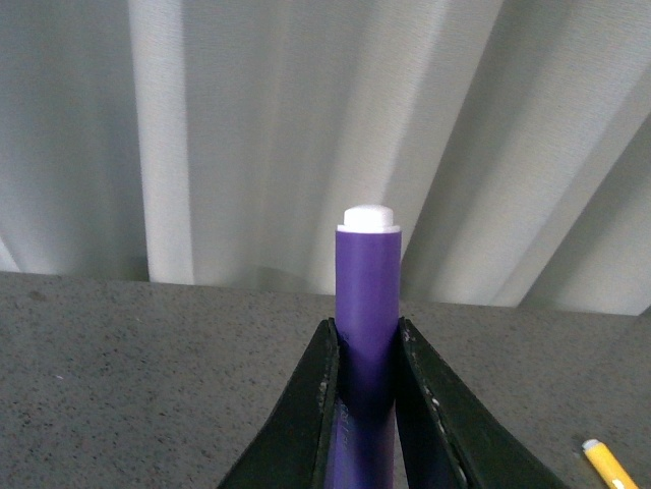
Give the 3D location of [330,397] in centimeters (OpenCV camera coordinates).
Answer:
(0.1, 2.6, 7.1)

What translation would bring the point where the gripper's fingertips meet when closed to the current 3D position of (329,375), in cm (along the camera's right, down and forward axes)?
(-0.8, 0.2, -2.6)

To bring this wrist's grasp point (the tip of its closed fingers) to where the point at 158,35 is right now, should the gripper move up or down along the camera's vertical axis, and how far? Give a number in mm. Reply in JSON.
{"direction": "up", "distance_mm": 150}

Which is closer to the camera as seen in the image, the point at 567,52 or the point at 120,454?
the point at 120,454

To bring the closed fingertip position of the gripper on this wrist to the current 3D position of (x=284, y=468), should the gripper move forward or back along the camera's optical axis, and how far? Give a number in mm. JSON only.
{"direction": "back", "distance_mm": 45}

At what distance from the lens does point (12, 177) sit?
0.300 metres

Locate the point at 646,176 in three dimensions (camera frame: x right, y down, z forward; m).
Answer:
(0.305, -0.070, 0.382)

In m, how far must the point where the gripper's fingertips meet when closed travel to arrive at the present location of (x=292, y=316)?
0.279

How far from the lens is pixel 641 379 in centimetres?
40.2

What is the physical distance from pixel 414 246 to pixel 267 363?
0.622 feet

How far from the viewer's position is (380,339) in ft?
0.288

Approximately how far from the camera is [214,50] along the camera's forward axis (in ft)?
0.833

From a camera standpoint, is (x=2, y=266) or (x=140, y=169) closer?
(x=140, y=169)

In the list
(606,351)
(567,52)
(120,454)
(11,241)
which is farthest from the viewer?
(606,351)

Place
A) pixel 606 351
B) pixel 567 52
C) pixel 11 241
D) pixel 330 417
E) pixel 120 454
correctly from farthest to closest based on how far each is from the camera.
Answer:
pixel 606 351 → pixel 11 241 → pixel 567 52 → pixel 120 454 → pixel 330 417

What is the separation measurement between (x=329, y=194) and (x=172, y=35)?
0.587ft

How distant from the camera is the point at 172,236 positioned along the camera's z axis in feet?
1.121

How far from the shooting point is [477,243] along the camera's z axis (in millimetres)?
391

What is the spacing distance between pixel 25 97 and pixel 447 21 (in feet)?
0.944

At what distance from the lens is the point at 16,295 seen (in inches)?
12.99

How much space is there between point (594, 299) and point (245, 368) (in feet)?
1.344

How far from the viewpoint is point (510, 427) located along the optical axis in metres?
0.324

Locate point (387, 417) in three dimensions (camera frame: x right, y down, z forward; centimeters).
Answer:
(1.3, 3.6, 8.8)

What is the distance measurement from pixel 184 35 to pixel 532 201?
0.297 m

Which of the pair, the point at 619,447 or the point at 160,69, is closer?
the point at 160,69

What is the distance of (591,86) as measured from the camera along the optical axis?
29.6 cm

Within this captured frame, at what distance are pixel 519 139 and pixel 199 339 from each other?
30.8 cm
